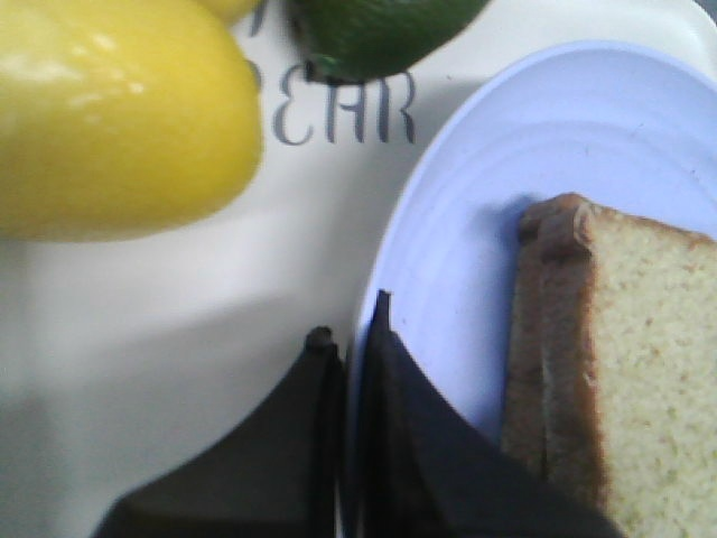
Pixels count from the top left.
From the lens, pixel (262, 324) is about 15.6 cm away.
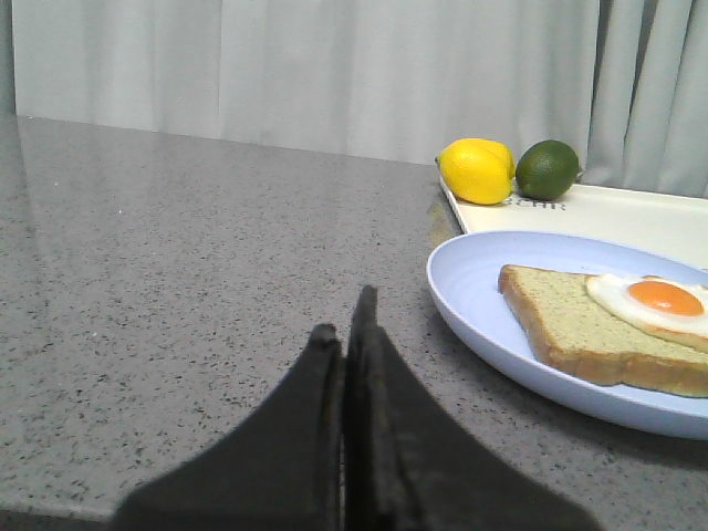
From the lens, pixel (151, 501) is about 5.2 cm away.
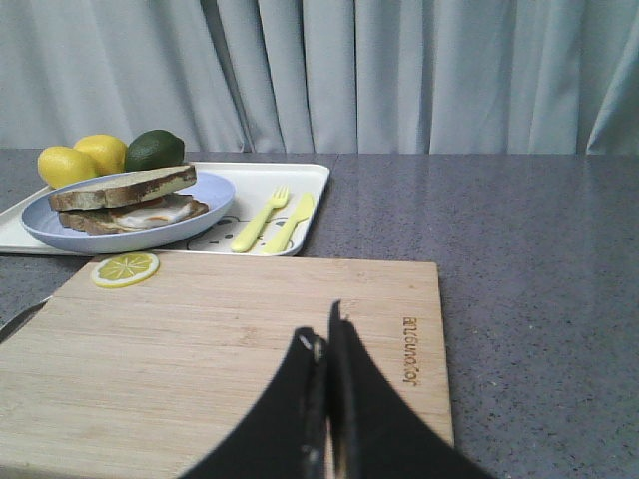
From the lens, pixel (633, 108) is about 69.0 cm away.
